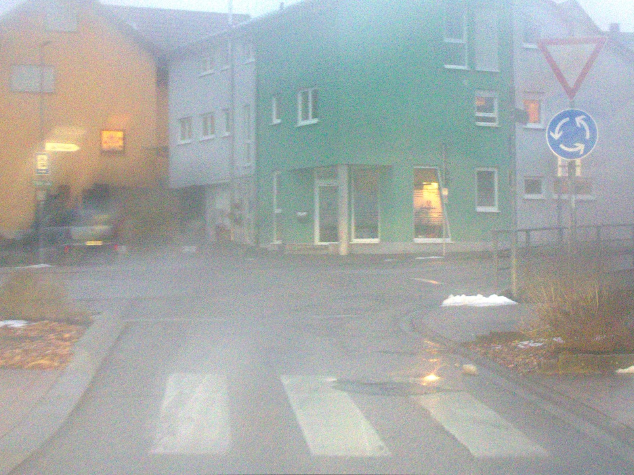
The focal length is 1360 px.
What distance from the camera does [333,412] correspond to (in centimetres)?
1012

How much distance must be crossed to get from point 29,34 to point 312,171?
1843cm

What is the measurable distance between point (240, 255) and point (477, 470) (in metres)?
38.0

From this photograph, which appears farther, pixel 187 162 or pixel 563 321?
pixel 187 162

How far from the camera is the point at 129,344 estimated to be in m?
14.7

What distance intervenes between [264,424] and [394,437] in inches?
46.2

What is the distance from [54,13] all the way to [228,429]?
5148 centimetres

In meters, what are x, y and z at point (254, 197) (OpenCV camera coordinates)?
(-2.31, -1.47, 50.26)

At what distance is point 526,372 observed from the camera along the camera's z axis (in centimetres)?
1308

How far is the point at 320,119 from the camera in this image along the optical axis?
4478 cm

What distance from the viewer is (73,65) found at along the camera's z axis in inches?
2319

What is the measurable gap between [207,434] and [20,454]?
4.52 feet

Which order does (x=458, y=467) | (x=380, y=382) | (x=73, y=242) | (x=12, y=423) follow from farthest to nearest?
(x=73, y=242)
(x=380, y=382)
(x=12, y=423)
(x=458, y=467)

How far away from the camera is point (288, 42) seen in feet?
153

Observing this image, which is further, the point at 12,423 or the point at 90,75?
the point at 90,75

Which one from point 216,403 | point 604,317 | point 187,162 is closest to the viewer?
point 216,403

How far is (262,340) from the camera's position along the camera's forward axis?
15.8m

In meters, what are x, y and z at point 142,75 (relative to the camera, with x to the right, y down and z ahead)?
(-7.73, -7.14, 60.22)

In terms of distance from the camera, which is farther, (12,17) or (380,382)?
(12,17)

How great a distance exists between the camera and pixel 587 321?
13.5 m

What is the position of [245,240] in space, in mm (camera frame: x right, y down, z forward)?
(-2708, 100, 50967)

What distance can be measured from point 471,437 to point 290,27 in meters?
38.3

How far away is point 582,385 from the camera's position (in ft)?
39.6
